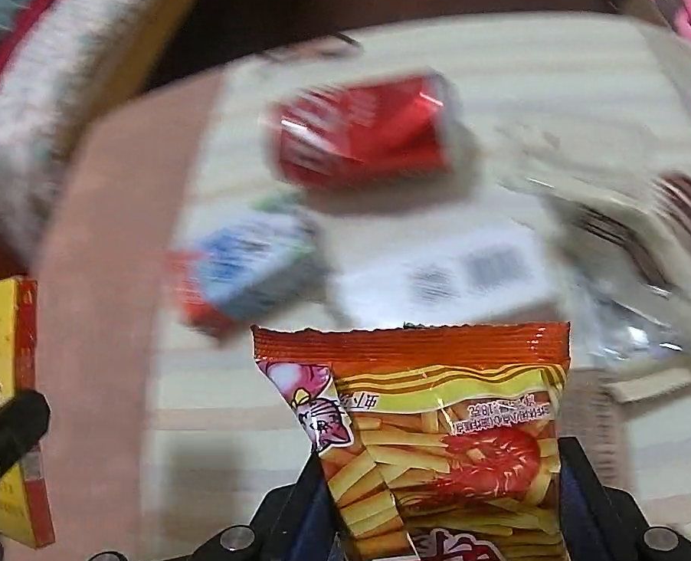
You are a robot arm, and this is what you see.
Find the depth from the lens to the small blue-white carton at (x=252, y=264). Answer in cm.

roughly 25.6 centimeters

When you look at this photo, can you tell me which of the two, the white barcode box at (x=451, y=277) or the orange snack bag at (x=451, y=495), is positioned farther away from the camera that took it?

the white barcode box

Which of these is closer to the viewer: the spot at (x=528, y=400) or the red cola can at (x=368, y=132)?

the spot at (x=528, y=400)

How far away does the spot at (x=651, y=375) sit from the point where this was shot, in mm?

roughly 196 millimeters

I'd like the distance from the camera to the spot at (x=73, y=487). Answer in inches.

roughly 10.6 inches

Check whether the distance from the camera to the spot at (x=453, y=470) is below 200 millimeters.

yes

